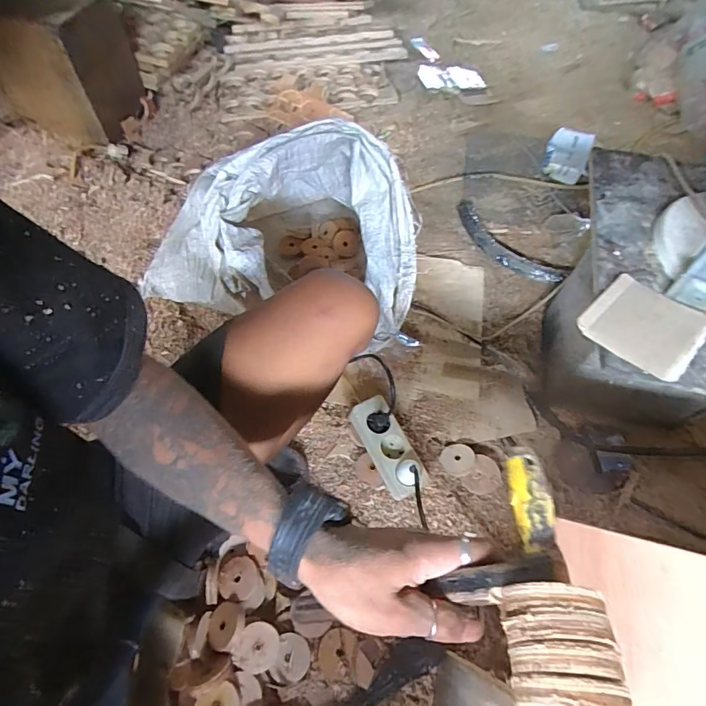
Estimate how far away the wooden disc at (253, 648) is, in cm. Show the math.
Opposite edges: (255, 621), (255, 674)
Actual size ≈ 6.6 cm
Apparent size = 674 - 621 = 53 px
Focal length ≈ 440 px
Distance from the camera = focal length × actual size / apparent size = 440 × 6.6 / 53 = 54.8 cm
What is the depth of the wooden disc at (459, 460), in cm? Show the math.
Opposite edges: (438, 459), (475, 459)
Actual size ≈ 5.9 cm
Apparent size = 475 - 438 = 37 px
Distance from the camera = focal length × actual size / apparent size = 440 × 5.9 / 37 = 70.2 cm
